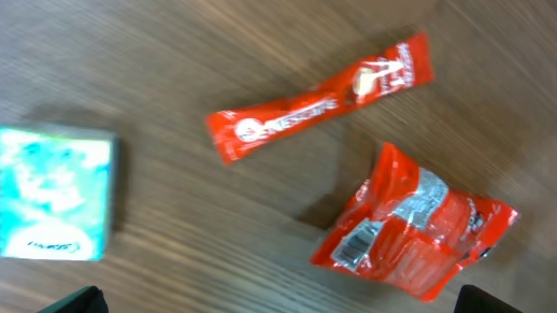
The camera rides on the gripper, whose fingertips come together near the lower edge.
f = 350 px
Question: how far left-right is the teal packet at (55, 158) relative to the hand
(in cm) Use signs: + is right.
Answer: -11.4

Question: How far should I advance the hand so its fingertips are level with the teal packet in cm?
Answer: 9.2

